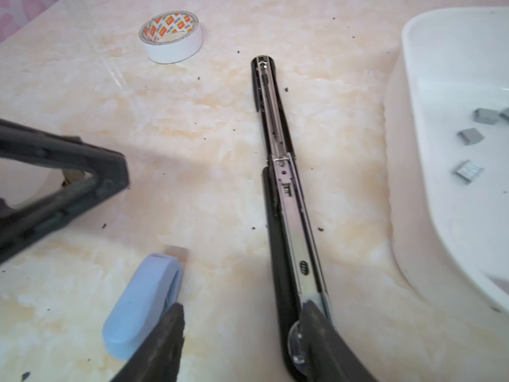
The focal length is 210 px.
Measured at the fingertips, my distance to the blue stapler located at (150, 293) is 2.7 inches.
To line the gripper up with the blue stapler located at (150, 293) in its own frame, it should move 2.2 inches to the left and 1.1 inches down.
